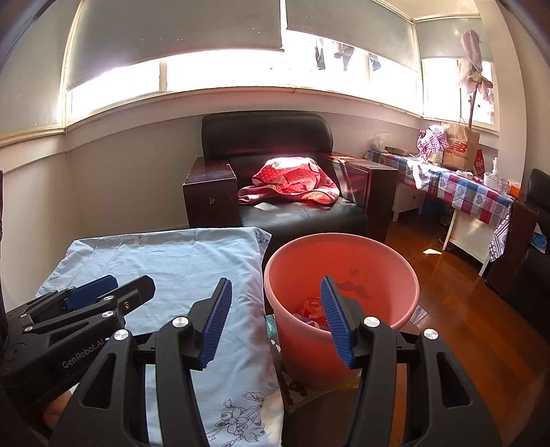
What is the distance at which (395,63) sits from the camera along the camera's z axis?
1321 millimetres

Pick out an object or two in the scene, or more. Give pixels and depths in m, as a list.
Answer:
- bucket [343, 254]: 0.380 m
- wrappers [311, 311]: 0.388 m

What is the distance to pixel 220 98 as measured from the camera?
1.082 m

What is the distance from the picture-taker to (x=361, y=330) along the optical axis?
0.239ft

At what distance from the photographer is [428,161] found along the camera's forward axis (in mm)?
1285

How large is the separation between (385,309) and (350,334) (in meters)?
0.316

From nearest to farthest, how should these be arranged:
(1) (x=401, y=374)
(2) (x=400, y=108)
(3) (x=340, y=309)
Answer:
(3) (x=340, y=309) → (1) (x=401, y=374) → (2) (x=400, y=108)

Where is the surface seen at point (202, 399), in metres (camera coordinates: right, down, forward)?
(-0.074, 0.175, 0.151)

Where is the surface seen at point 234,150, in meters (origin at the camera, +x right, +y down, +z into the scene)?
(-0.230, -0.422, 1.104)

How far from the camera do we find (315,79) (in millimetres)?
1260

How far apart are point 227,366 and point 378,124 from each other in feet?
6.466

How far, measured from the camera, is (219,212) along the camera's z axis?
27.11 inches

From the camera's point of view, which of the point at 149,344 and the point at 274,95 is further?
the point at 274,95

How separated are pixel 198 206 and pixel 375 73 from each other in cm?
186.3

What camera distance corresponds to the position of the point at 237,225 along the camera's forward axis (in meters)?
0.728

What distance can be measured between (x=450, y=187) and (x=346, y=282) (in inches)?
46.45

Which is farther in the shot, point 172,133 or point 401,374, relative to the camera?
point 172,133

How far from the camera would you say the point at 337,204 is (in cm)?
94.0
